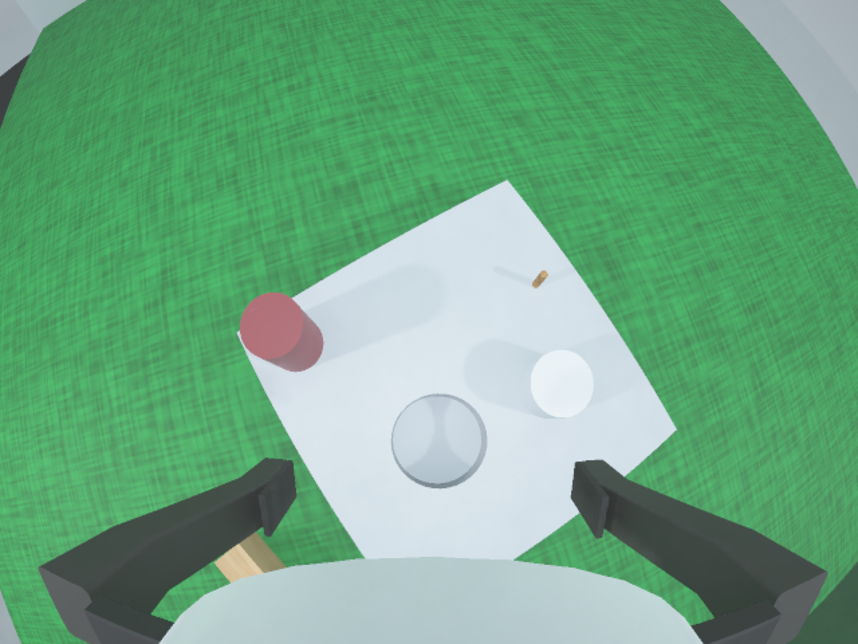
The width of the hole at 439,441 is 53 mm.
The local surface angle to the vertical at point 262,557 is 0°.
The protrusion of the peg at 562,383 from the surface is 24 mm.
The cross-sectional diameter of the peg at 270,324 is 32 mm.
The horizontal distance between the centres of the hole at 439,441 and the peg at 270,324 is 98 mm.
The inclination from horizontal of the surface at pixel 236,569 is 0°.
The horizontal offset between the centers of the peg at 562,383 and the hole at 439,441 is 69 mm.
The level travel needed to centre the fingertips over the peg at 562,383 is 81 mm.
